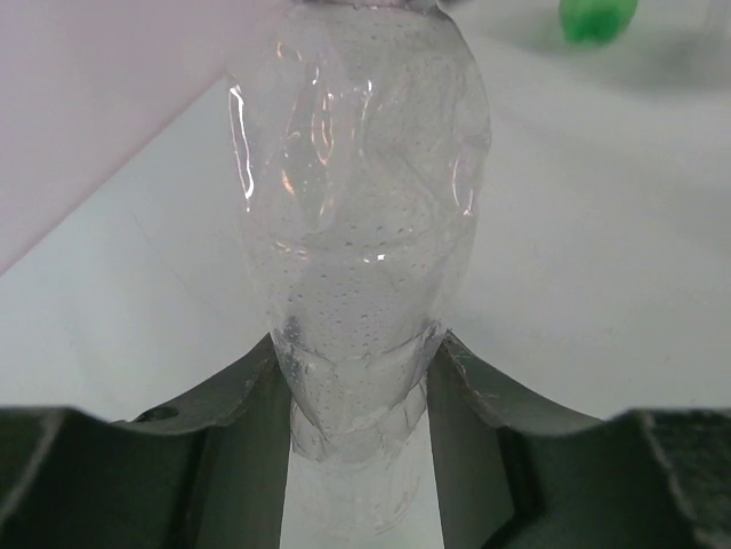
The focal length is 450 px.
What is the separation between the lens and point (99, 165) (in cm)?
57.1

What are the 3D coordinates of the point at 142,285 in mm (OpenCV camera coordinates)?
(-232, 7, 452)

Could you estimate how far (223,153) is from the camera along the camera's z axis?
51.4cm

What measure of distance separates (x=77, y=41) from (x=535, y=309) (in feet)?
1.816

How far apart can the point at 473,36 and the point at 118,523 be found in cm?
51.4

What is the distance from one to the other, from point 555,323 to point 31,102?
583mm

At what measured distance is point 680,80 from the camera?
34.6 cm

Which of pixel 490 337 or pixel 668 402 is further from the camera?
pixel 490 337

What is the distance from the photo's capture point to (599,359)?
0.271 metres

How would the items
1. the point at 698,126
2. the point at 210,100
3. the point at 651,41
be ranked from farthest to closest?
the point at 210,100, the point at 651,41, the point at 698,126

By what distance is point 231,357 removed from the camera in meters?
0.369

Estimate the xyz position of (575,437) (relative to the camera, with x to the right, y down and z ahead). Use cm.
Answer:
(2.0, 1.6, 4.4)

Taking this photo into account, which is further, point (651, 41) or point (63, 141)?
point (63, 141)

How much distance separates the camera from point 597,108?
1.184 ft

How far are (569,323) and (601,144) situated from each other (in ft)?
0.499

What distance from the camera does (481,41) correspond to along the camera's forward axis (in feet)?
1.478

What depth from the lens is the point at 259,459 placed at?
9.2 centimetres

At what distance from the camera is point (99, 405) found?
0.394 m

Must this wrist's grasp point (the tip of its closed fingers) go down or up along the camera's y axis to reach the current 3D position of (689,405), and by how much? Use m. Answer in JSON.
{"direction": "down", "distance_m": 0.053}

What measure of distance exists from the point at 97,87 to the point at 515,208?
502mm

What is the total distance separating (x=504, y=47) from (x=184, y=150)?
1.258ft

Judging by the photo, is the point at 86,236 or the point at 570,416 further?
the point at 86,236

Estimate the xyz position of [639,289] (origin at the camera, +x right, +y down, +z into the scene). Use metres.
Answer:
(0.172, 0.008, 0.282)

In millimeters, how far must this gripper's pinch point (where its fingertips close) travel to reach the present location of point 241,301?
270

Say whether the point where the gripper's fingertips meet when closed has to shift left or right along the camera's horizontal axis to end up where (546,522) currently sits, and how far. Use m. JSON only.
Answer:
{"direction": "right", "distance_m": 0.025}

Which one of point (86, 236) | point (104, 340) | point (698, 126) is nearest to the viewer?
point (698, 126)

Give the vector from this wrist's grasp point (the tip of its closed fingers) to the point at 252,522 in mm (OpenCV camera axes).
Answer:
(-21, 30, -63)
